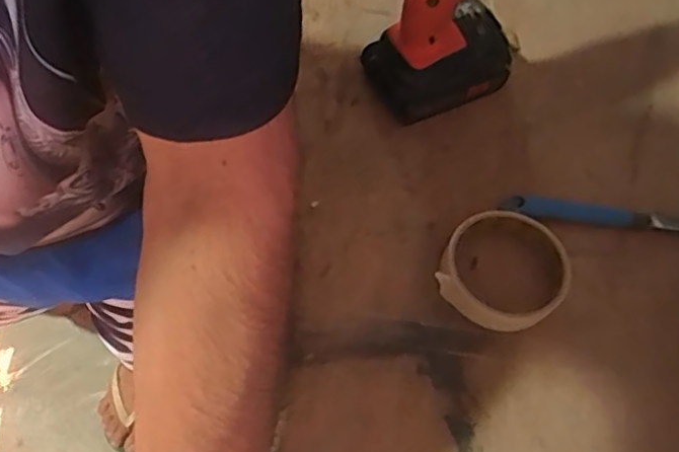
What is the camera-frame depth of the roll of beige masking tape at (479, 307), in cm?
45.2
